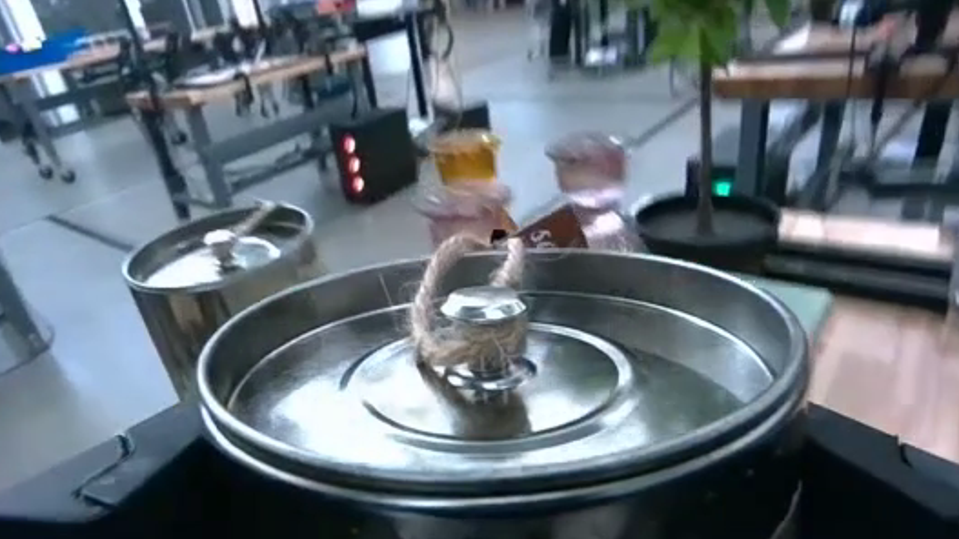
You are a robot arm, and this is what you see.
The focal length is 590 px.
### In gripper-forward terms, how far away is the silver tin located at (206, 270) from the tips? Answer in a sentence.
The remaining forward travel before the fingers are even with the silver tin located at (206, 270) is 13.7 cm.

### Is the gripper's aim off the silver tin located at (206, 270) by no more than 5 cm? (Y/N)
N

